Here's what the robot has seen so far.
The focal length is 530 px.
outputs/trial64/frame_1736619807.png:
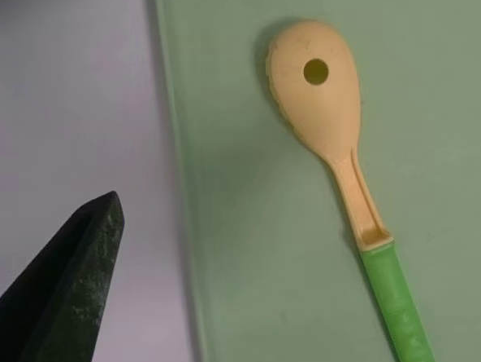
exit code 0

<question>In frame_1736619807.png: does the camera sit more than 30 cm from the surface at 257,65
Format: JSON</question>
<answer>{"value": false}</answer>
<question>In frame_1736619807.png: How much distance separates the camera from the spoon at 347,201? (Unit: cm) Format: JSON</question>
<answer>{"value_cm": 22.1}</answer>
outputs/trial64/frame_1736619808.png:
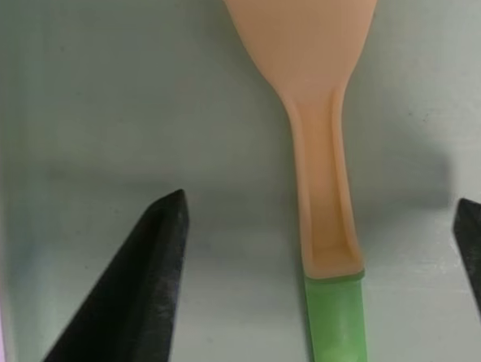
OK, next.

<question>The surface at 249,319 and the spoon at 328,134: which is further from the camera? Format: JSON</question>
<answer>{"value": "surface at 249,319"}</answer>
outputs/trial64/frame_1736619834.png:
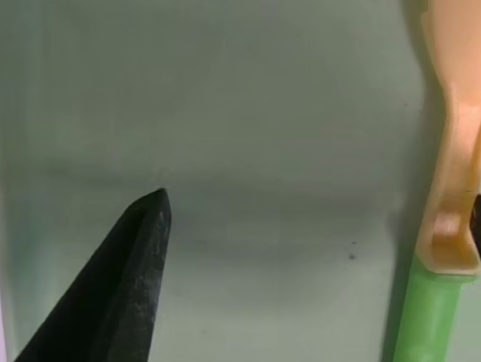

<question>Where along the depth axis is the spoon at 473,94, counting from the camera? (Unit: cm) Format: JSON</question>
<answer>{"value_cm": 11.9}</answer>
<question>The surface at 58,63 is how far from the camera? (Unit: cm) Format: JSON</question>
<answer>{"value_cm": 12.7}</answer>
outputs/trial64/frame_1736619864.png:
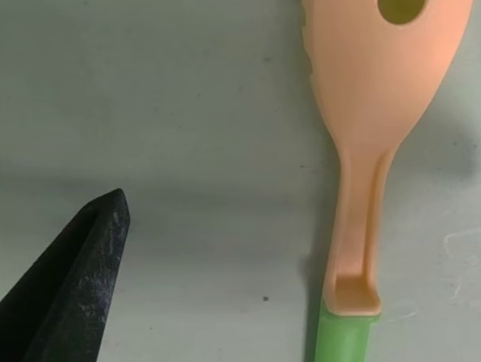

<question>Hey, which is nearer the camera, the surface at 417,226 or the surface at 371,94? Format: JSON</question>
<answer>{"value": "surface at 371,94"}</answer>
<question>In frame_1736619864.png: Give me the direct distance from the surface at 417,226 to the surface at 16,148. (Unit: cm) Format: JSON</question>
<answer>{"value_cm": 10.6}</answer>
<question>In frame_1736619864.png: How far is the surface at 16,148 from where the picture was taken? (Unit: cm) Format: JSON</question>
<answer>{"value_cm": 13.3}</answer>
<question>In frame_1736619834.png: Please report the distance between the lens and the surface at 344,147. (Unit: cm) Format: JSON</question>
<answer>{"value_cm": 13.0}</answer>
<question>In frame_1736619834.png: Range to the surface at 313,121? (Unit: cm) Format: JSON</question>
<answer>{"value_cm": 12.9}</answer>
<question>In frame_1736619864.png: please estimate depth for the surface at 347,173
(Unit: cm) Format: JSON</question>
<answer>{"value_cm": 12.7}</answer>
